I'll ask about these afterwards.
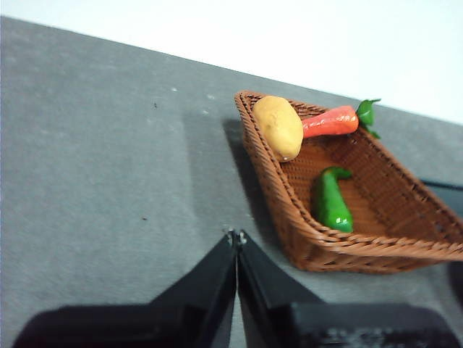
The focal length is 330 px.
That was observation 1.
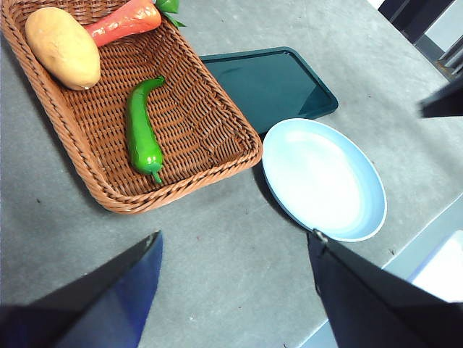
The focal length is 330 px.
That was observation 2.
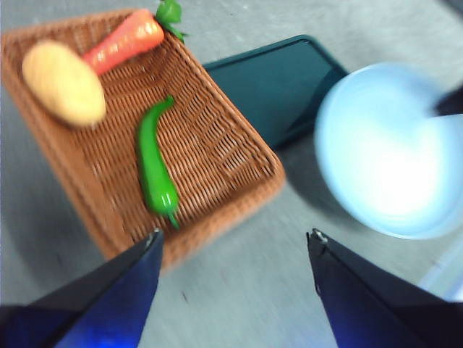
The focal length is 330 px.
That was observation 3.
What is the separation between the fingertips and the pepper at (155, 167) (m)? around 0.219 m
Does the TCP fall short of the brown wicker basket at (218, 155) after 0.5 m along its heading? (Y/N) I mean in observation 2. N
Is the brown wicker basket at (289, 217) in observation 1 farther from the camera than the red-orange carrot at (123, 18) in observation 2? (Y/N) N
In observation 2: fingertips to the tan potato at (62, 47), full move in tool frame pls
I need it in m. left 0.177 m, then up 0.075 m, then forward 0.244 m
